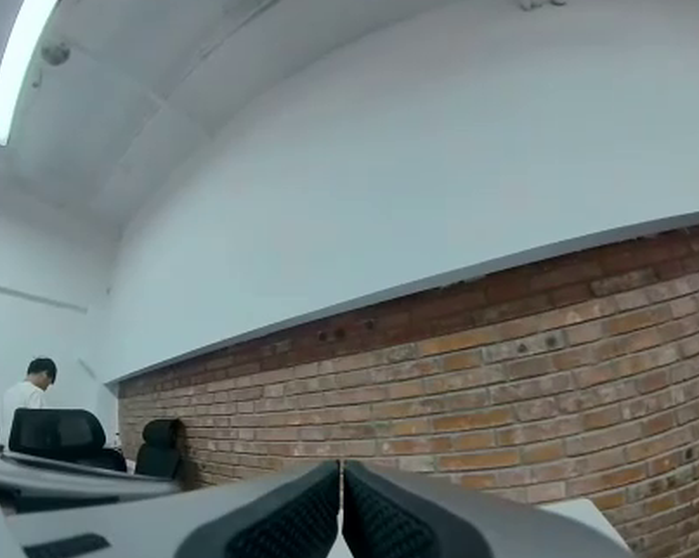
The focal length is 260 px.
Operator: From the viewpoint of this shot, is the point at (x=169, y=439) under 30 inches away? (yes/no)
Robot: no
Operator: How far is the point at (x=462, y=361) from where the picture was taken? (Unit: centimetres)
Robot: Approximately 71.3 centimetres.
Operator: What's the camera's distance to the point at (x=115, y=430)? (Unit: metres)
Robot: I'd say 1.607 metres.
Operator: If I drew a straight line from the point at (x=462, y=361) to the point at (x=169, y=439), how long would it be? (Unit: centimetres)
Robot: Roughly 146.9 centimetres in a straight line.
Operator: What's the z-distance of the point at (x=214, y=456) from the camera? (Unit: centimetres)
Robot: It's roughly 100.9 centimetres from the lens.
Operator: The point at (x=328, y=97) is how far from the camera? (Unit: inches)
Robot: 50.2 inches.
